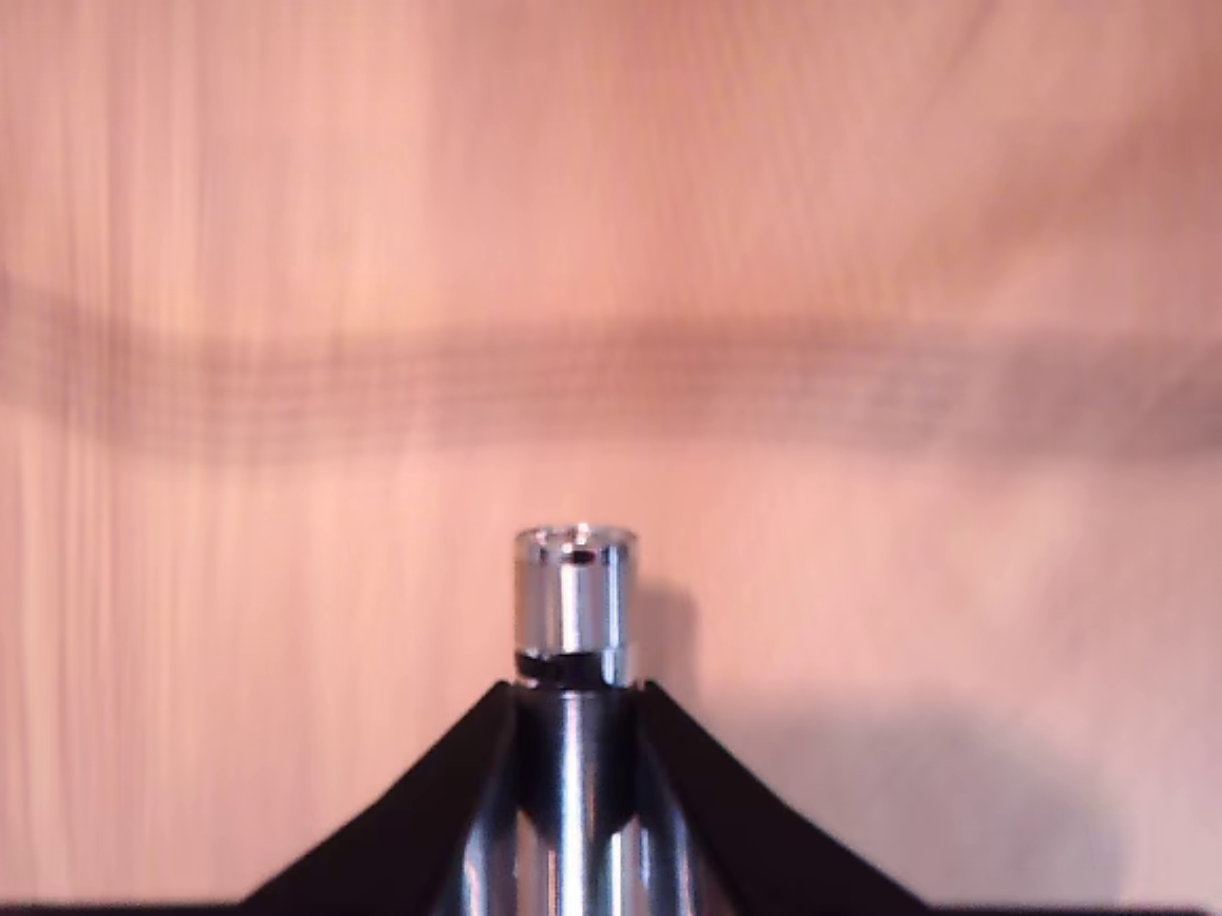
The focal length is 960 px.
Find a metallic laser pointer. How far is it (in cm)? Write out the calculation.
Location: (573, 604)
Opposite edges: (520, 769), (632, 769)
Size in the image = 632 − 520 = 112 px
True size ≈ 1.3 cm
Depth = focal length × true size / size in the image = 960 × 1.3 / 112 = 11.1 cm
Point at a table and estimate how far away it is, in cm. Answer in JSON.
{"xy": [188, 256], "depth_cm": 17.3}
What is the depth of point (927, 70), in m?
0.17
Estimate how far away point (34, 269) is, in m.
0.17
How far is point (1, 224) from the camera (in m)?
0.17
